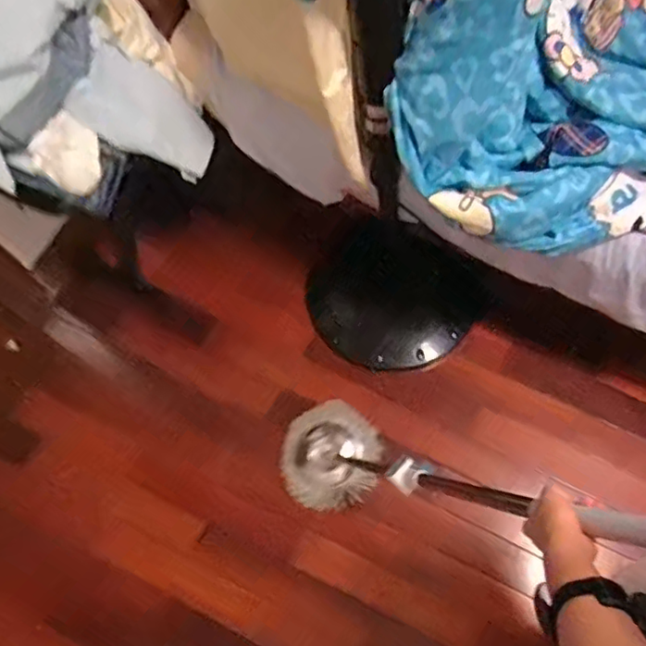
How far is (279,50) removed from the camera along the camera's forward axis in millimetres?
1158

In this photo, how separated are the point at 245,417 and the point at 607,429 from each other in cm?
97.2

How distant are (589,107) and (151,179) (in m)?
1.002

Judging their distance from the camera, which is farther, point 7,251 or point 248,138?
point 7,251

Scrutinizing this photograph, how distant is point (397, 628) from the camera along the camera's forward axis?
1244 millimetres

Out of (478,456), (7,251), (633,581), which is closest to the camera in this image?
(633,581)

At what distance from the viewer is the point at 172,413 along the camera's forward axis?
1.715 metres

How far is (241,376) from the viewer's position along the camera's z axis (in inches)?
67.14

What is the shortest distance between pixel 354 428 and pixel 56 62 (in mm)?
905

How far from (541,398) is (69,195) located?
1114 millimetres

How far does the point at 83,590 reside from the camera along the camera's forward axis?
4.607 feet

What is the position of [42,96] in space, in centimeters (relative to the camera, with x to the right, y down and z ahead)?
(-46.4, -36.3, 118.8)

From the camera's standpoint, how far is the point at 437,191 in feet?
3.203

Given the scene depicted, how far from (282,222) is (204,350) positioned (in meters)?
0.404

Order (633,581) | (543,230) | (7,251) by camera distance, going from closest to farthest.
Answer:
(633,581) < (543,230) < (7,251)

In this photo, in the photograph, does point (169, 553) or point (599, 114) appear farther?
point (169, 553)

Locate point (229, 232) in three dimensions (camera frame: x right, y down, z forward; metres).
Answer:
(-0.220, -0.207, 1.635)

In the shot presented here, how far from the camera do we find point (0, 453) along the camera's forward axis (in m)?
1.593

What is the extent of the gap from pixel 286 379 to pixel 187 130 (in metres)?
0.674

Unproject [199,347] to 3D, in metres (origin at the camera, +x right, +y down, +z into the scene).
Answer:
(-0.323, 0.087, 1.701)

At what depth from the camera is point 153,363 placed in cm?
169.4

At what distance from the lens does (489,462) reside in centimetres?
142.3

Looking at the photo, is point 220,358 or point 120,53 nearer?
point 120,53
